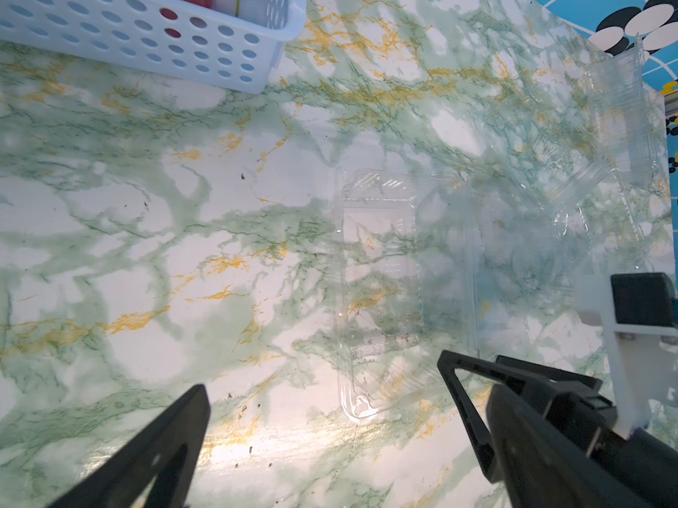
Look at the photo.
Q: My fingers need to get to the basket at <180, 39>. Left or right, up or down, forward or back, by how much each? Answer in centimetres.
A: It needs 10.1 centimeters left, 11.2 centimeters up and 14.7 centimeters forward.
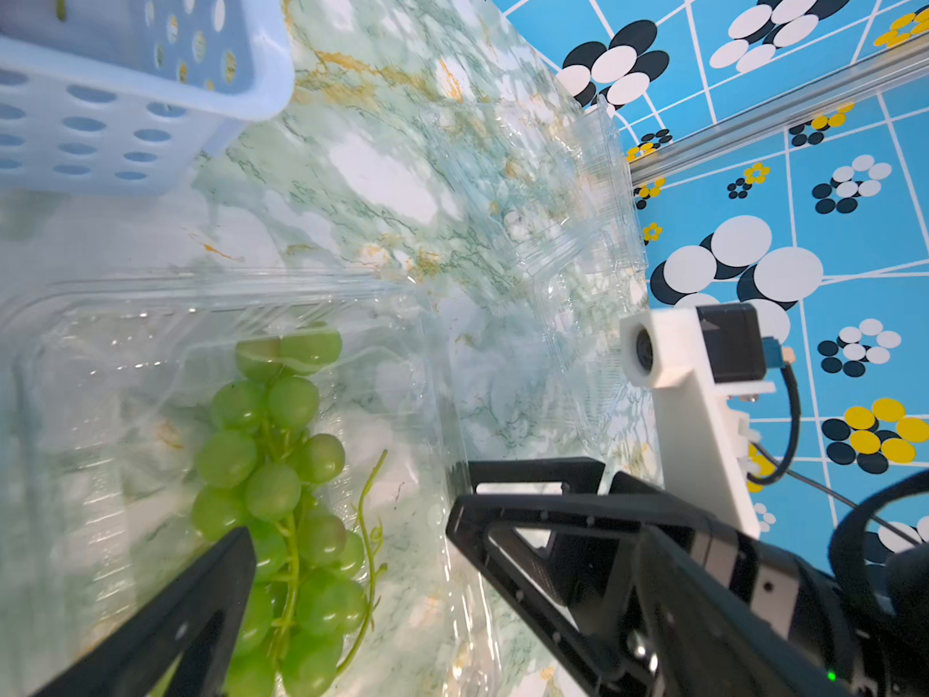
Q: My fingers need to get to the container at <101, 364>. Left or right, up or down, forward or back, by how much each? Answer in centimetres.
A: It needs 11.9 centimeters left, 1.5 centimeters up and 5.5 centimeters forward.
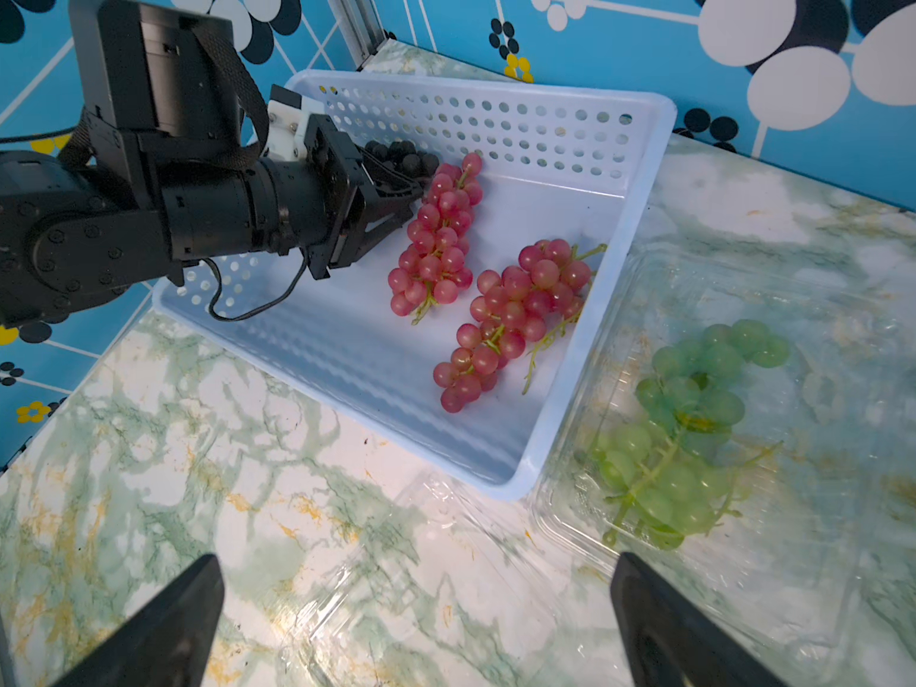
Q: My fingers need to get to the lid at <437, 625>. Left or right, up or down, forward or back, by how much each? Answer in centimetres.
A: It needs 1.9 centimeters right, 17.8 centimeters down and 9.4 centimeters forward.
